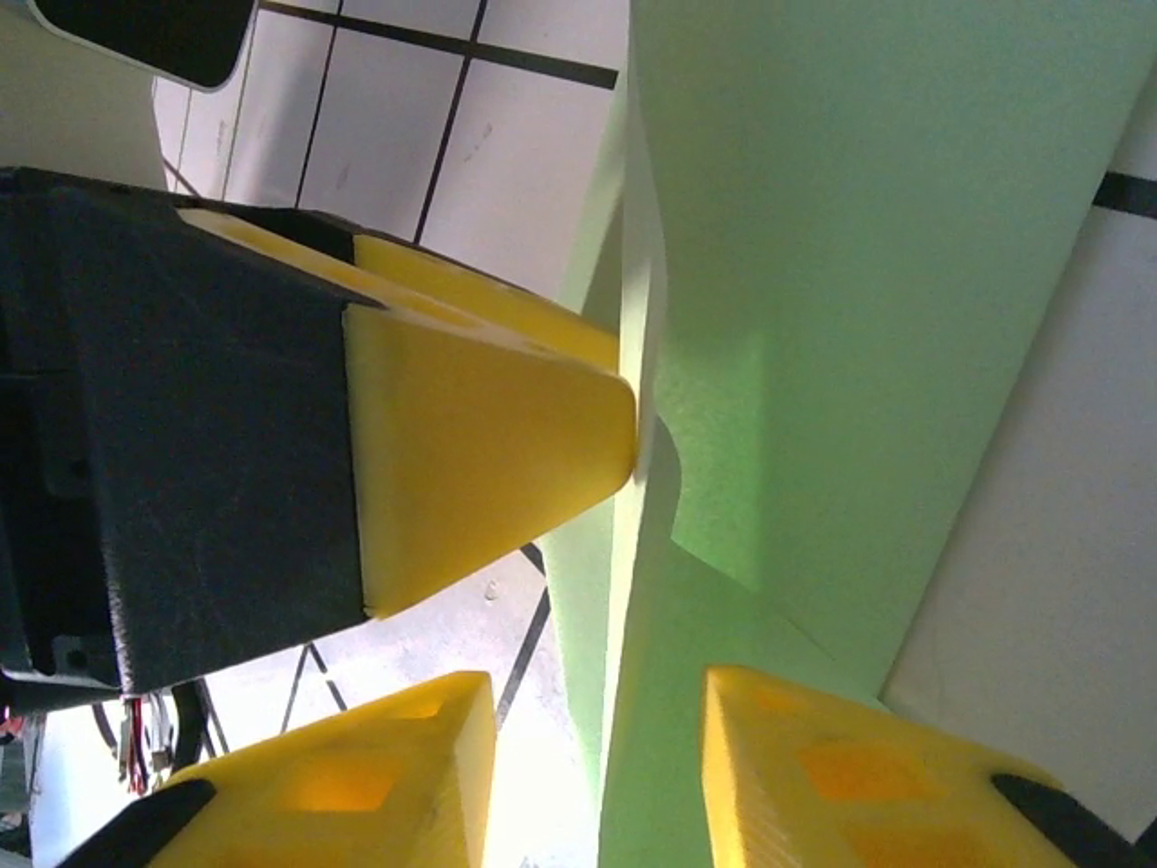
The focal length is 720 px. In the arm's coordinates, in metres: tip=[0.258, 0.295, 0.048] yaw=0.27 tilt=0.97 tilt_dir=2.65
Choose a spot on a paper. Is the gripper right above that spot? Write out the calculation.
Paper: pixel (848, 273)
Spot straight below the gripper: (759, 667)
Gap right in the picture ≈ 0.021 m
Gap up in the picture ≈ 0.062 m
Picture right, in the arm's axes = (cos(yaw), sin(yaw)) = (cos(0.27), sin(0.27)) = (0.964, 0.267)
Picture up, in the arm's axes = (-sin(yaw), cos(yaw)) = (-0.267, 0.964)
Move = gap right * picture right + gap up * picture up = 0.021 * (0.964, 0.267) + 0.062 * (-0.267, 0.964) = (0.004, 0.065) m
New position = tip + move = (0.258, 0.295) + (0.004, 0.065) = (0.262, 0.360) m
Distance to move = sqrt(0.004^2 + 0.065^2) = 0.065 m
Lined up (within 0.02 m)? 0.065 >= 0.02, so no
